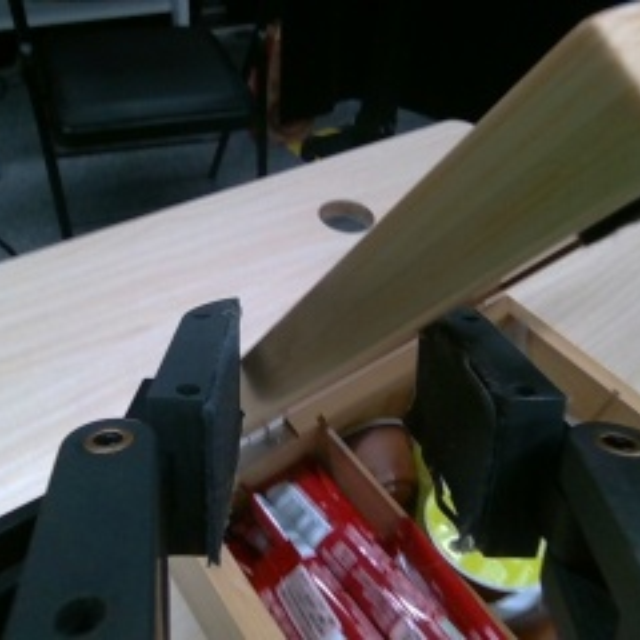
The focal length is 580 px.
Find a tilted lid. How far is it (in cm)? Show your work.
Pixel: (545, 148)
Endpoints: (496, 106), (569, 242)
Size in the image = √((569 − 496)² + (242 − 106)²) = 154 px
Physical size ≈ 1.4 cm
Distance = focal length × physical size / size in the image = 580 × 1.4 / 154 = 5.3 cm
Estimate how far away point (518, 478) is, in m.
0.08
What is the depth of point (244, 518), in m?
0.26
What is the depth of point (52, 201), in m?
1.52
